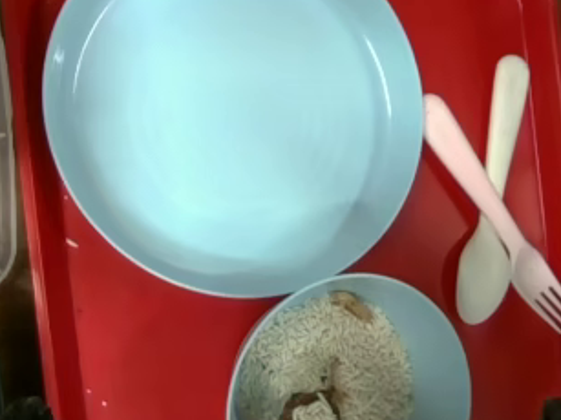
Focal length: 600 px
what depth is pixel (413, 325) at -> 29.9 cm.
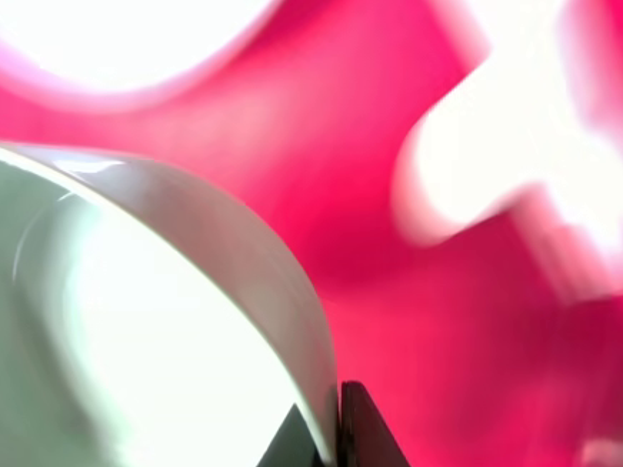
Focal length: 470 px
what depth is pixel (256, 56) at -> 16.5 cm.
